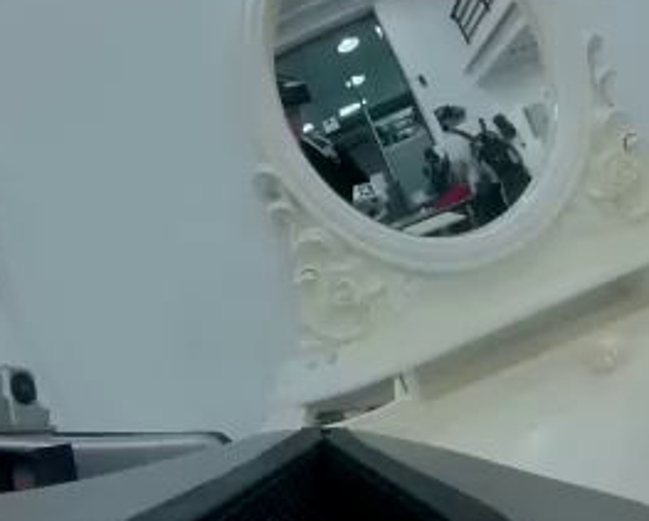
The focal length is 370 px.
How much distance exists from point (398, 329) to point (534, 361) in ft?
0.699

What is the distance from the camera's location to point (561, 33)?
0.476 meters

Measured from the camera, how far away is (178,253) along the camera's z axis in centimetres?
66.0

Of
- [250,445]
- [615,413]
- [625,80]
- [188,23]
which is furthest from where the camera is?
[188,23]

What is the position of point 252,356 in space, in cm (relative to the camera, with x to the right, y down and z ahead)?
(-13.3, 17.9, 67.7)

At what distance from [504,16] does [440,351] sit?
23.17 inches

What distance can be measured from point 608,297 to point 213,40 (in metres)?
0.791

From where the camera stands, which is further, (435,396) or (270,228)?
(270,228)

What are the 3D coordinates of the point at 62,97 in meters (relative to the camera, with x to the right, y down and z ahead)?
(-0.537, -0.326, 0.636)

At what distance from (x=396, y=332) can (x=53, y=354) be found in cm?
75.3

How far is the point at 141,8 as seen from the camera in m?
0.585

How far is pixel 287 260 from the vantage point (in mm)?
618

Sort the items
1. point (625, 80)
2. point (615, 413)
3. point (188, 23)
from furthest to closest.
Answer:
1. point (188, 23)
2. point (625, 80)
3. point (615, 413)

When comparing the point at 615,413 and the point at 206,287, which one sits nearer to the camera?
the point at 615,413

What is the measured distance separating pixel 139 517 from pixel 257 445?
4.6 cm

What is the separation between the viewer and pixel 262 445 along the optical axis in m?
0.107

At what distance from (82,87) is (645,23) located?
3.476 feet

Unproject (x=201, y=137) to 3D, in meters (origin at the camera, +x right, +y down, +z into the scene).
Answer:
(-0.217, -0.215, 0.617)

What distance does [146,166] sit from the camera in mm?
639

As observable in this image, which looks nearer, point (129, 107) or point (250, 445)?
point (250, 445)

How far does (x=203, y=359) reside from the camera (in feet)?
2.266

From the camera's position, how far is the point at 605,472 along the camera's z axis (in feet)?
0.865

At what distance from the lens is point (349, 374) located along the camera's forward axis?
0.514m
